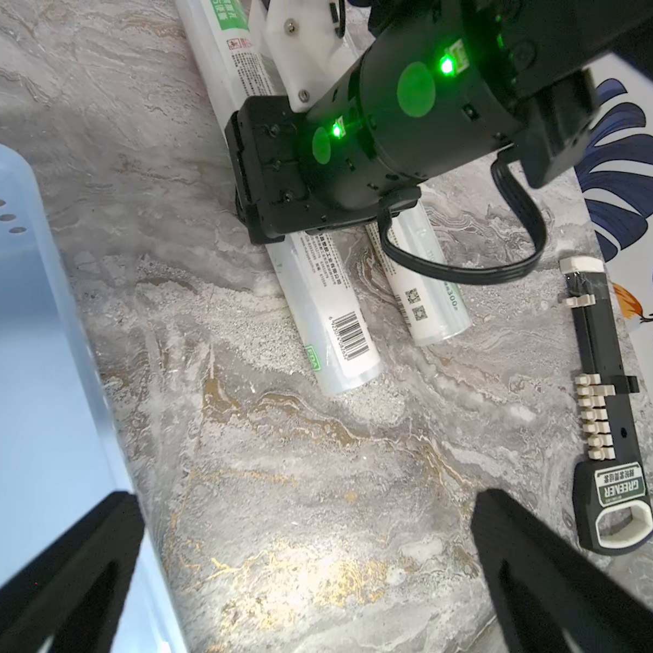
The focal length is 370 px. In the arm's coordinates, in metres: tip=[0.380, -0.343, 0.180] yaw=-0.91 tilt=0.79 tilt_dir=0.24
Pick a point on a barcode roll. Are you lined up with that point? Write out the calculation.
Barcode roll: pixel (340, 334)
Going straight down, the gripper lands at: (214, 447)
Error right in the picture ≈ 0.074 m
Error up in the picture ≈ 0.069 m
Picture right, in the arm's axes = (cos(yaw), sin(yaw)) = (cos(-0.91), sin(-0.91)) = (0.614, -0.790)
Picture up, in the arm's axes = (-sin(yaw), cos(yaw)) = (0.790, 0.614)
Move = error right × picture right + error up × picture up = 0.074 × (0.614, -0.790) + 0.069 × (0.790, 0.614) = (0.100, -0.016) m
New position = tip + move = (0.380, -0.343) + (0.100, -0.016) = (0.480, -0.359) m
Distance to move = √(0.100² + (-0.016)²) = 0.101 m
Lined up (within 0.02 m)? 0.101 ≥ 0.02, so no
